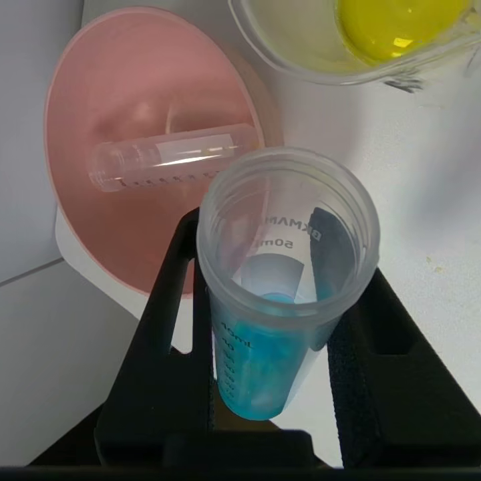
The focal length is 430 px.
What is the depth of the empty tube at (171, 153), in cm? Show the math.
Physical span: about 2.8 cm
Edge pixels: (169, 133), (176, 181)
Span in the image = sqrt((176 - 169)^2 + (181 - 133)^2) = 49 px
Depth = focal length * physical span / span in the image = 430 * 2.8 / 49 = 24.6 cm
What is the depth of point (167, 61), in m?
0.248
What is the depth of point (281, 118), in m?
0.258
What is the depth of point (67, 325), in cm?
50.0
